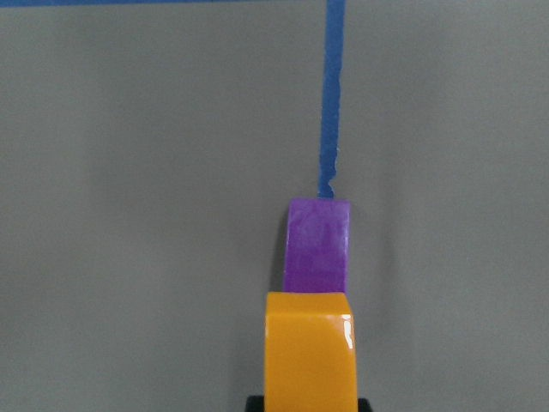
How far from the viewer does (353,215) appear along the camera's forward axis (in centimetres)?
22.2

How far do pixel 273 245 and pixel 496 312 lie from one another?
128 mm

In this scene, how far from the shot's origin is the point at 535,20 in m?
0.20

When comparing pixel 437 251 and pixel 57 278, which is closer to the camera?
pixel 437 251

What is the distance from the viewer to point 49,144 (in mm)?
243

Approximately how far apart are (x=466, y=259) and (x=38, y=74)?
272 mm

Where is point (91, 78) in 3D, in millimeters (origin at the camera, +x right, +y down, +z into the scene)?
(-109, -75, 235)

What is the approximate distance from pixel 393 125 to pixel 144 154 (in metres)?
0.14

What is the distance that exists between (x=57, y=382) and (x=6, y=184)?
13.1 centimetres

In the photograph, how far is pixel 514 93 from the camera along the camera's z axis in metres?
0.20

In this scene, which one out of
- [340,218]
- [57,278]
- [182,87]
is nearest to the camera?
[340,218]

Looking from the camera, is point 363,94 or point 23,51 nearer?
point 363,94

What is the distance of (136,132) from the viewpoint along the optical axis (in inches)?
9.22

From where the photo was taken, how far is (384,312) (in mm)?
225

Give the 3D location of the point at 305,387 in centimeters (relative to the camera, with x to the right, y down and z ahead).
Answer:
(1.0, 6.2, 13.5)

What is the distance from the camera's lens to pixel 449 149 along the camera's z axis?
21.2cm

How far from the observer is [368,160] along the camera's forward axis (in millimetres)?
218

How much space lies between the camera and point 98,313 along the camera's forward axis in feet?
0.81

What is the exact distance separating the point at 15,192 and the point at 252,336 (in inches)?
6.84

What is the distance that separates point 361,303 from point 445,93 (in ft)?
0.40

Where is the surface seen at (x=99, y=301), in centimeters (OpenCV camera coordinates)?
(-11.0, 6.1, 24.8)

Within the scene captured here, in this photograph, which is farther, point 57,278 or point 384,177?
point 57,278

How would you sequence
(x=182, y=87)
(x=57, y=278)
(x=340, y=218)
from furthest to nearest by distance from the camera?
(x=57, y=278)
(x=182, y=87)
(x=340, y=218)
